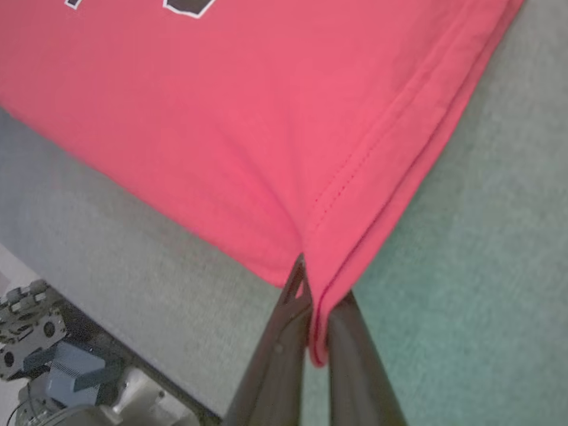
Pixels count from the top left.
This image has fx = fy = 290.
Query: How far apart are point (213, 69) and point (404, 233) in real space, point to point (centimetres)? Roughly is fine. Answer in JSON.
Result: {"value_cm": 14}
Query: What distance separates point (418, 205) from point (168, 307) (centimetres)? Roughly is fine. Answer in JSON.
Result: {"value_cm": 16}
Query: Let me know the depth of point (404, 233). Answer in centimetres. Roughly is fine. Answer in JSON.
Result: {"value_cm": 14}
Query: Under 10 cm from the camera, point (163, 127)? Answer in JSON.
Result: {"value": false}
Query: Distance of point (213, 69) from the lens (centimetres)? Roughly is fine. Answer in JSON.
Result: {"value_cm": 18}
Query: How far does the camera sit from point (531, 315) (centimetres)? Roughly is fine. Answer in JSON.
Result: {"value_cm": 11}
Query: Point (531, 315) is how far from point (106, 221) (centimetres)? Roughly is fine. Answer in JSON.
Result: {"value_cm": 25}
Query: I'd like the distance from the camera to point (106, 221). Answer in centimetres. Roughly is fine. Answer in JSON.
Result: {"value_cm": 21}
